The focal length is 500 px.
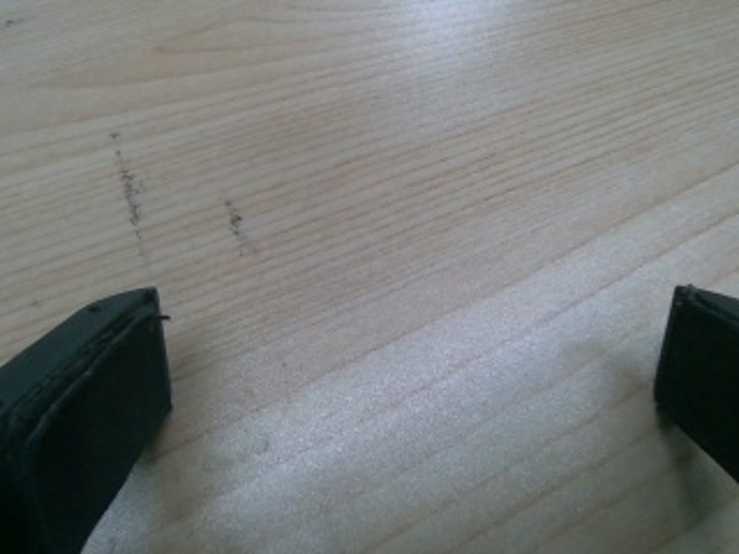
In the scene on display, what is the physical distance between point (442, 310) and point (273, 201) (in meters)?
0.046

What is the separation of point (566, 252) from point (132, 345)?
8.8cm

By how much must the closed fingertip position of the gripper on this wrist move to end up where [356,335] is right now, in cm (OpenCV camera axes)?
(-1.0, 0.4, -1.2)

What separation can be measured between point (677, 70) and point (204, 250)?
0.132 m

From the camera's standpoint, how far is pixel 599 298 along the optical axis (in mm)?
106

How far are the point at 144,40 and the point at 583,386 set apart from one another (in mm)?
144

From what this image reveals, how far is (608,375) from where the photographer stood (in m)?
0.099

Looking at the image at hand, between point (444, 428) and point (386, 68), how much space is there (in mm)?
95

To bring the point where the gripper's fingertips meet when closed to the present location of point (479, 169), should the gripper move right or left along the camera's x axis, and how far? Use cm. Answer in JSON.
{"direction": "right", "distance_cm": 1.9}

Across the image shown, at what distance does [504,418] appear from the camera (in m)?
0.095

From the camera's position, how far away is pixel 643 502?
0.291 feet

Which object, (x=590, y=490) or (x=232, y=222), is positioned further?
(x=232, y=222)

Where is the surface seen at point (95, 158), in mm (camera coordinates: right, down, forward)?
(-68, -29, 122)

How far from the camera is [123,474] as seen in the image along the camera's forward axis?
72 millimetres

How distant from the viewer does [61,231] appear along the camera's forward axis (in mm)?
112

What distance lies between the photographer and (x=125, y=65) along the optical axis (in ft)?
0.445

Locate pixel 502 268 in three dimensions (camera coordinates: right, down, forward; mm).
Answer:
(29, -2, 109)

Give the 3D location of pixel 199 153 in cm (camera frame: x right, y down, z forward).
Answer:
(-4.2, -3.0, 12.2)

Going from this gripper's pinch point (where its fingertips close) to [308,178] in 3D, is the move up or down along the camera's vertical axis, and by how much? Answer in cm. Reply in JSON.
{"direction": "up", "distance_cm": 3.1}

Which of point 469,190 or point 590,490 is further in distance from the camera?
point 469,190

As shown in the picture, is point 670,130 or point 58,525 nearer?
point 58,525

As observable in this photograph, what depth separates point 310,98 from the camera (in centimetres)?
13.1

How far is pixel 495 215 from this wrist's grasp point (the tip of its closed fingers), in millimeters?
30

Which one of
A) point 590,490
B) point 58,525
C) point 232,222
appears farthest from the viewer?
point 232,222

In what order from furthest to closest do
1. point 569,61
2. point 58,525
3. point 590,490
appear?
point 569,61 > point 590,490 > point 58,525

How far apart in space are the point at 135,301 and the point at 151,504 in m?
0.038

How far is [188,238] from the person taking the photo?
0.366 ft
